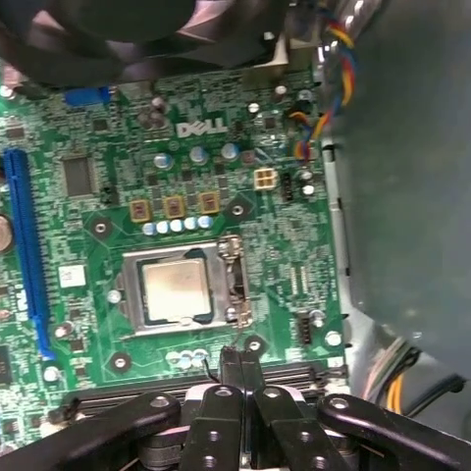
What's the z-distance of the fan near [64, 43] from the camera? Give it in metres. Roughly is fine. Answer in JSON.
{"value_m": 0.14}
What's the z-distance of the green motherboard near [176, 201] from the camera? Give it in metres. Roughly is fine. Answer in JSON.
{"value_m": 0.20}
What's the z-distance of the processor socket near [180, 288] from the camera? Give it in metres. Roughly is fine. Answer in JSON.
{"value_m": 0.21}
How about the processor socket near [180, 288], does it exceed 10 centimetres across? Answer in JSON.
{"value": false}
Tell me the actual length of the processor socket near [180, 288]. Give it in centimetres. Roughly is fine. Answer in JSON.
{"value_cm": 7}
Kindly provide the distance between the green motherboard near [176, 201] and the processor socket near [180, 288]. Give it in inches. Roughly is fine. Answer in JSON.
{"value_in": 2}
